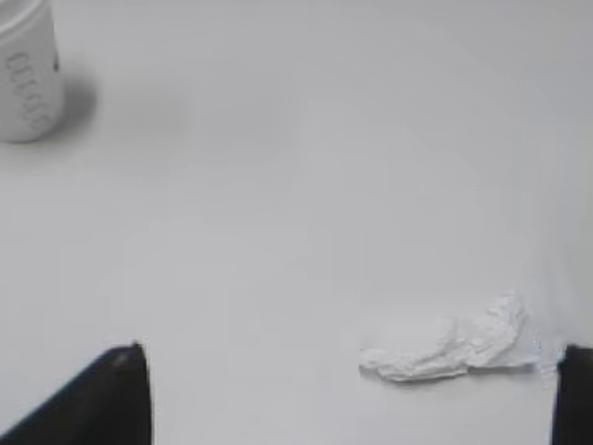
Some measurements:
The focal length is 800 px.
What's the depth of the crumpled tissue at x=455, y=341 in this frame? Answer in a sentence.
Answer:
Seen from the camera, the crumpled tissue at x=455, y=341 lies at a depth of 46 centimetres.
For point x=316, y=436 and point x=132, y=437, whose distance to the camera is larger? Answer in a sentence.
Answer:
As for point x=316, y=436 and point x=132, y=437, the farther away is point x=316, y=436.
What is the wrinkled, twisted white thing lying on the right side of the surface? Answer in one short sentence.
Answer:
It looks like a crumpled piece of tissue.
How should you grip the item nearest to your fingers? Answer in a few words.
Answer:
Pinch it gently around its middle.
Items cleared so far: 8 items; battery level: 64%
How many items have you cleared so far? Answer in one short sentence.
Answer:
I have cleared 8 items so far.
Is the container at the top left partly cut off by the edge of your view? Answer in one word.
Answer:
Yes
